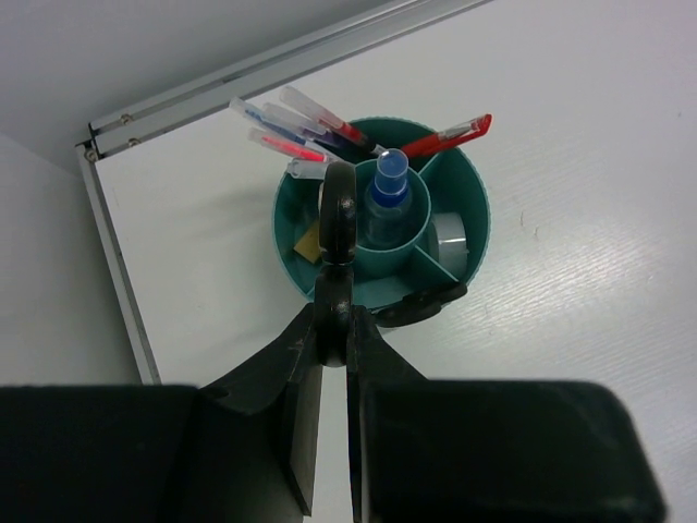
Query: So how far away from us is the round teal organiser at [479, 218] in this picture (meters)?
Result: 0.293 m
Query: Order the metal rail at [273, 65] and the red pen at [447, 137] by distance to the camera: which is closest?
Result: the red pen
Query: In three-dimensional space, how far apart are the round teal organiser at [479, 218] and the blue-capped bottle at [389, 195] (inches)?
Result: 3.1 in
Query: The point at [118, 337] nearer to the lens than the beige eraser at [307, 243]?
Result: no
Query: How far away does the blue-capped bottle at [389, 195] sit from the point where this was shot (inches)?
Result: 9.9 in
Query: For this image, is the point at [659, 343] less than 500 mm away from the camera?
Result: yes
